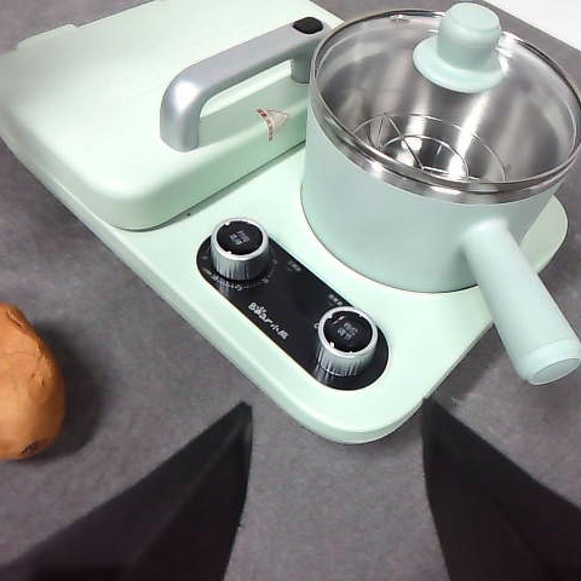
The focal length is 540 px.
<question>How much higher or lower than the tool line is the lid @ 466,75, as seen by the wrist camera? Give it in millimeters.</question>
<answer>Approximately 72 millimeters up.</answer>
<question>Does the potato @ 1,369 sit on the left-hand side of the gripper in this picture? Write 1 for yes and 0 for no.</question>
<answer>1</answer>
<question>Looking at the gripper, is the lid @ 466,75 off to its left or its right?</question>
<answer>Right.</answer>
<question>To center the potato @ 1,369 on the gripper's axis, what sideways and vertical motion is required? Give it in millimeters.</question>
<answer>Go 173 millimeters left and 70 millimeters down.</answer>
